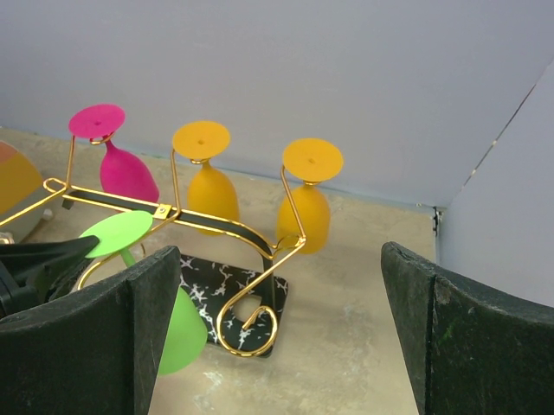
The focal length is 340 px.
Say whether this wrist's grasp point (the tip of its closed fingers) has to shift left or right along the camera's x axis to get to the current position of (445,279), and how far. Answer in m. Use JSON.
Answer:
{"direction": "right", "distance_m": 0.048}

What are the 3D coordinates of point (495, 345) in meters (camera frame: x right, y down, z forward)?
(0.044, 0.028, 0.070)

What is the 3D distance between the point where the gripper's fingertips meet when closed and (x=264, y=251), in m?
0.242

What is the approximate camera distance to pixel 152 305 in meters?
0.116

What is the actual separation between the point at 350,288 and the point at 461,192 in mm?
315

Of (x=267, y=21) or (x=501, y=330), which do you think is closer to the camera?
(x=501, y=330)

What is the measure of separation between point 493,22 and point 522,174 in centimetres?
21.9

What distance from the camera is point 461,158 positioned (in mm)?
652

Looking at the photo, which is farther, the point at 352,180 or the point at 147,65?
the point at 352,180

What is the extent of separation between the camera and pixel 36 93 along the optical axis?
0.760 m

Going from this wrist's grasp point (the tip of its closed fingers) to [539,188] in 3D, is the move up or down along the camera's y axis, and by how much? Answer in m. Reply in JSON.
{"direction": "up", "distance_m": 0.047}

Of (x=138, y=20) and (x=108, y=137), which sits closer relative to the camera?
(x=108, y=137)

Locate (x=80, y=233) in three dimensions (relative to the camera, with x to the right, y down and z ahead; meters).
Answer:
(-0.415, 0.043, 0.690)

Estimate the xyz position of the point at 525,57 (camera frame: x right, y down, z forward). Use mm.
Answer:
(354, -225, 488)

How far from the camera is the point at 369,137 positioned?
0.662 m

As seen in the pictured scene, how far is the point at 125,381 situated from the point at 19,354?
4.4 cm

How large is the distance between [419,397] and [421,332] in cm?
2.3

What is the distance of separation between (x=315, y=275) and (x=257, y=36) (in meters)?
0.431

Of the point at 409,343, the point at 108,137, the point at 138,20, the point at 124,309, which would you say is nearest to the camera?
the point at 124,309

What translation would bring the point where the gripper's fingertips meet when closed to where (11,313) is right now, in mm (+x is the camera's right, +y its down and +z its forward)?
(-163, 46, 53)

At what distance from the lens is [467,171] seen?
0.673 metres

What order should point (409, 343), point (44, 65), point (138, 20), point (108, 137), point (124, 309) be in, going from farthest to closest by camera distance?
point (44, 65), point (138, 20), point (108, 137), point (409, 343), point (124, 309)

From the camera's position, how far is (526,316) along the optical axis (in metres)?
0.067

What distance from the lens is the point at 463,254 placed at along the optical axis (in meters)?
0.627

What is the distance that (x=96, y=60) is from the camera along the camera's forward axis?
25.90 inches

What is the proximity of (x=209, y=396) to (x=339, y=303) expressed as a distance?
266mm

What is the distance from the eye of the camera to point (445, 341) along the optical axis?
0.092 meters
